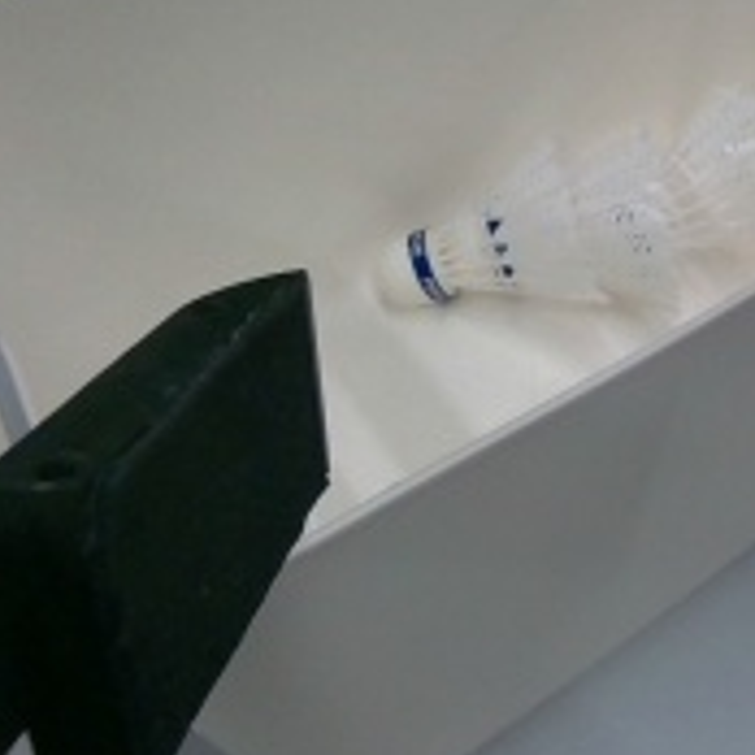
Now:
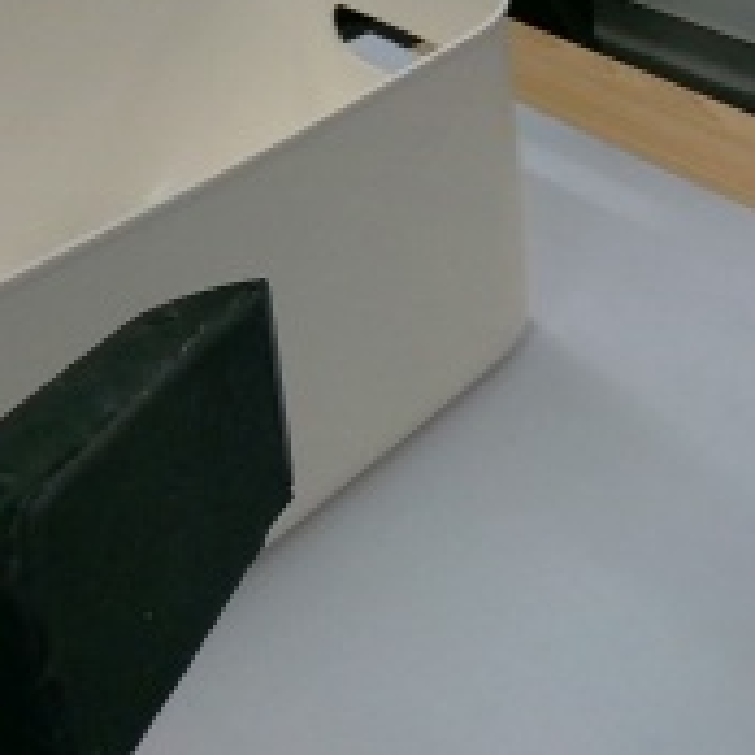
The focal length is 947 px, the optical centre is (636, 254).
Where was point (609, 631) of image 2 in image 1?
out of view
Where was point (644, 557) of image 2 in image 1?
out of view
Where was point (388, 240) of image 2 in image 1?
out of view
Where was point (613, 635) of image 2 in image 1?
out of view
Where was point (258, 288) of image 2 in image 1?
on the gripper
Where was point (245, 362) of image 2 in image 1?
on the gripper
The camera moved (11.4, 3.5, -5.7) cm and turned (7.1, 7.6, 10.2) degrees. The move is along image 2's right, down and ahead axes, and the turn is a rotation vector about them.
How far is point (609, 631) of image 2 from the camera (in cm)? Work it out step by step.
Same point in image 1: out of view, so can't triangulate
Depth by eye ≈ 29.0 cm
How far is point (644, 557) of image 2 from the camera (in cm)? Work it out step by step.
Same point in image 1: out of view, so can't triangulate
Depth by eye ≈ 30.9 cm
